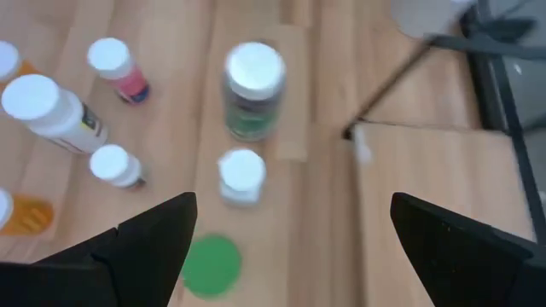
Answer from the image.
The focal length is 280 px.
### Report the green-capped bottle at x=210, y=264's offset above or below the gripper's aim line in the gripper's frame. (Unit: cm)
You'd move 9.8 cm down.

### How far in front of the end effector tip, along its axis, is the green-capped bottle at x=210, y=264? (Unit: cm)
About 7.2 cm.

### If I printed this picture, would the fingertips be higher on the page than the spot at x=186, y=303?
Yes.

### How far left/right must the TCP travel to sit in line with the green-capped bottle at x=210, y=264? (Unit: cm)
It comes to 5.8 cm to the left.

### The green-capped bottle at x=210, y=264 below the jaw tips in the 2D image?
Yes.

